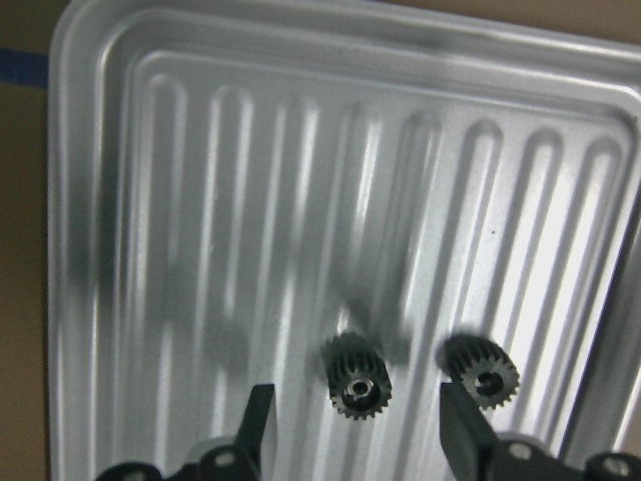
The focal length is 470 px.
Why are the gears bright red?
They aren't red; both gears are dark, close to black.

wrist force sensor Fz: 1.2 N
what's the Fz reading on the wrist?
1.2 N

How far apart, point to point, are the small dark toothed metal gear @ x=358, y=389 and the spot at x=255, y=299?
About 0.048 meters.

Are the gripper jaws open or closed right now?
Open, with a gap between them

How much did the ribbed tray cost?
Can't tell the tray's price from a photo.

